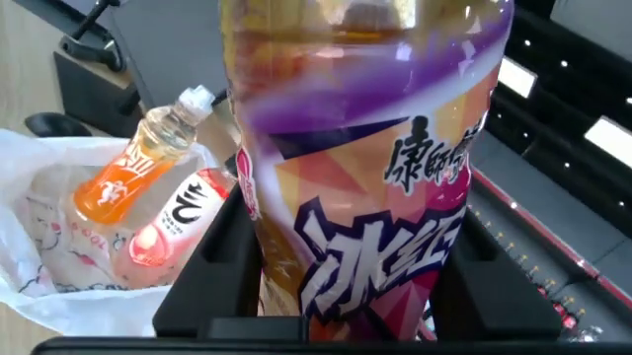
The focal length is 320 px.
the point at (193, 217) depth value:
14.3 inches
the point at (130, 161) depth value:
15.2 inches
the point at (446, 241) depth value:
3.1 inches
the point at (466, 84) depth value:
2.4 inches
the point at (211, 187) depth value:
14.3 inches
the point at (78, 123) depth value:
20.2 inches
